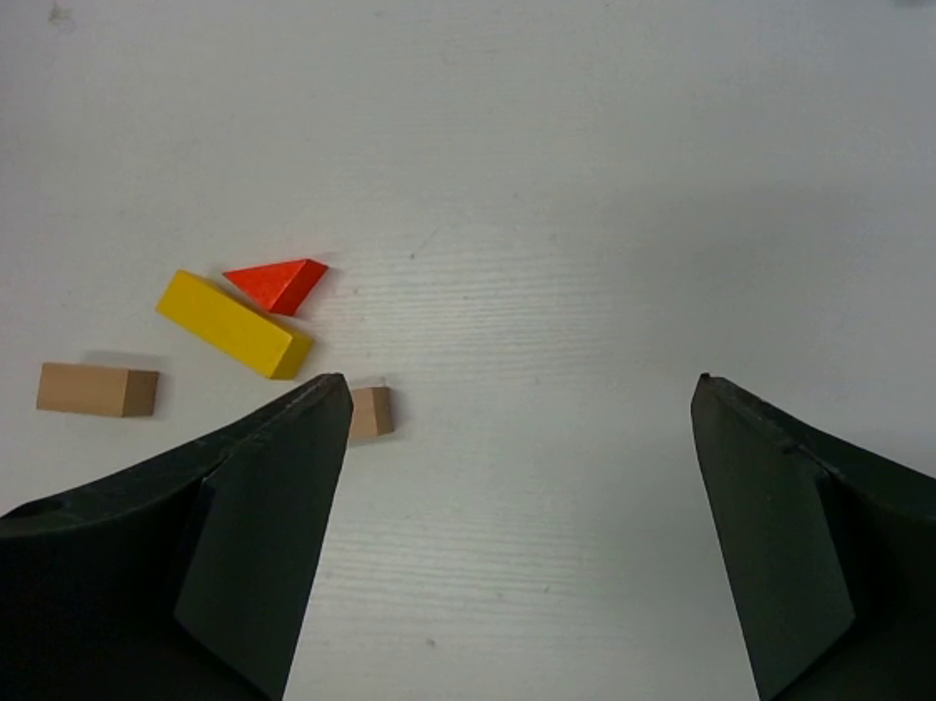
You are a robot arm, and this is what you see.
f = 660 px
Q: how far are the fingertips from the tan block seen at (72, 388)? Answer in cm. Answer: Approximately 29.8 cm.
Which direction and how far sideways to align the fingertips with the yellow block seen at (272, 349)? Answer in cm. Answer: From here, 12.2 cm to the left.
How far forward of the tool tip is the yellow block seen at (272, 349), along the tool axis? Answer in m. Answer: 0.111 m along the approach axis.
